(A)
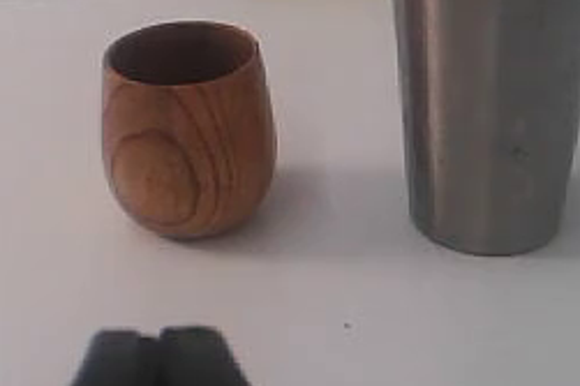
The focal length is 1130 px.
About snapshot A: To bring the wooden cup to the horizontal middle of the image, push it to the right.
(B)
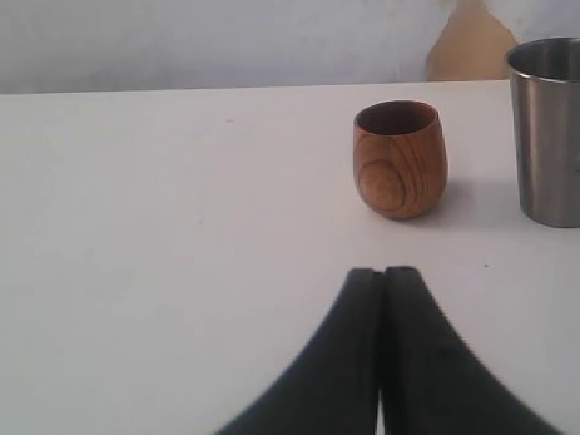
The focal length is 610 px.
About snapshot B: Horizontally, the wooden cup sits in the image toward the right.
